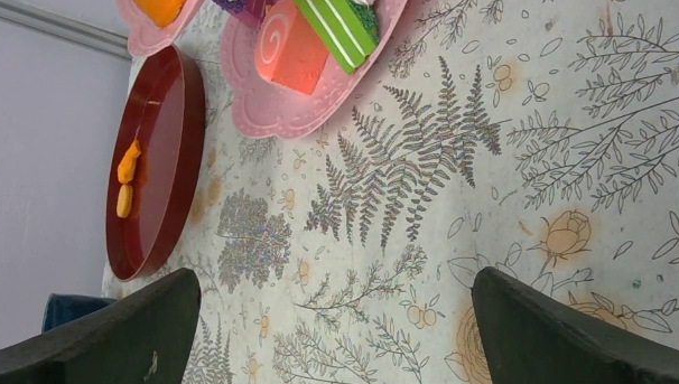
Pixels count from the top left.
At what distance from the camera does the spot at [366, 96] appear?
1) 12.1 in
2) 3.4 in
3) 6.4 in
1) 12.1 in
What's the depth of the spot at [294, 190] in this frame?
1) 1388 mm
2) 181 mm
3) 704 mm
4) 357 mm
4) 357 mm
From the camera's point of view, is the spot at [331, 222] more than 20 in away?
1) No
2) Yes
1) No
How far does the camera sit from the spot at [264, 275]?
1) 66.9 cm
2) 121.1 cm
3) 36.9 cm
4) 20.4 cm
3) 36.9 cm
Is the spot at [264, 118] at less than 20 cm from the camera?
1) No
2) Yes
1) No
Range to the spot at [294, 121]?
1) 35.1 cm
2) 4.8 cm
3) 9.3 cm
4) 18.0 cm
1) 35.1 cm
